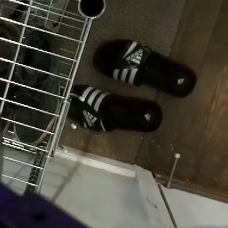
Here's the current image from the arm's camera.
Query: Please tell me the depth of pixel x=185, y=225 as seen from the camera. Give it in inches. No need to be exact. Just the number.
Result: 43
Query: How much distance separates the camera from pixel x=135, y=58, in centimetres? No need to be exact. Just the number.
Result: 122
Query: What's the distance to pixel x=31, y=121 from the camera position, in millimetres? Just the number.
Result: 1098
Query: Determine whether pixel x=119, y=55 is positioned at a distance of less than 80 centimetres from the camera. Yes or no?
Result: No
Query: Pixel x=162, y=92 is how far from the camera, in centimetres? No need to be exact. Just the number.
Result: 133
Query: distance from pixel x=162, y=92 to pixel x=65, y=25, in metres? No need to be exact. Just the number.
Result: 0.36
